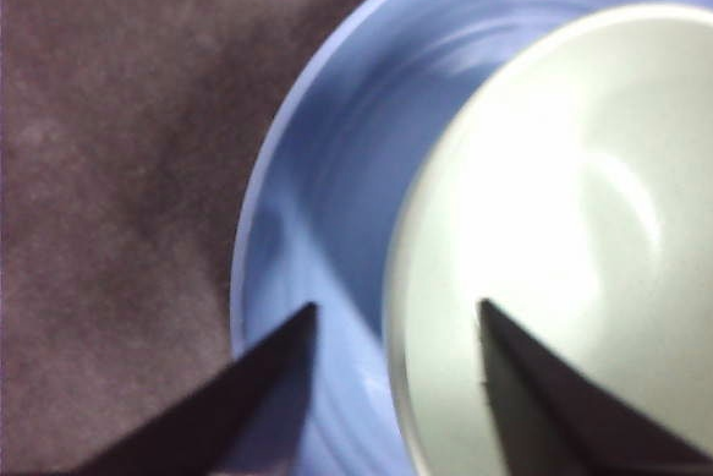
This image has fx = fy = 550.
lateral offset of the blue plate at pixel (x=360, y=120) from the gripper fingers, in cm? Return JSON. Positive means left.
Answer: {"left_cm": 1.2}
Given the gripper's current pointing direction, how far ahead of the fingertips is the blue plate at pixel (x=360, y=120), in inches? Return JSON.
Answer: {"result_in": 1.8}
